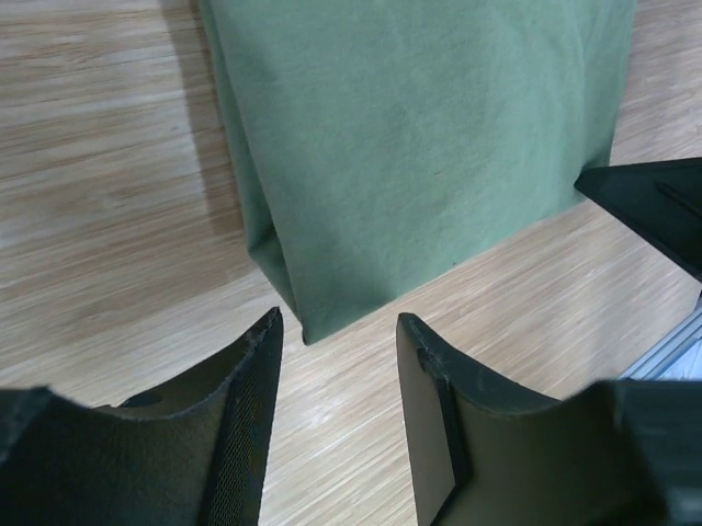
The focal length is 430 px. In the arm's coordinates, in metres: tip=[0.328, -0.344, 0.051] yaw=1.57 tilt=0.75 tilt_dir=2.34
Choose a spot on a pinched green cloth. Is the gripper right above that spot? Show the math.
Pinched green cloth: pixel (406, 132)
Going straight down, the gripper lands at: (326, 306)
Offset right in the picture ≈ 0.036 m
Offset up in the picture ≈ 0.059 m
Picture right, in the arm's axes = (cos(yaw), sin(yaw)) = (cos(1.57), sin(1.57)) = (0.001, 1.000)
Picture up, in the arm's axes = (-sin(yaw), cos(yaw)) = (-1.000, 0.001)
Move = offset right · picture right + offset up · picture up = 0.036 · (0.001, 1.000) + 0.059 · (-1.000, 0.001) = (-0.059, 0.036) m
Goal = tip + move = (0.328, -0.344) + (-0.059, 0.036) = (0.269, -0.308) m
Distance to move = √((-0.059)² + 0.036²) = 0.069 m
Lined up (within 0.02 m)? 0.069 ≥ 0.02, so no
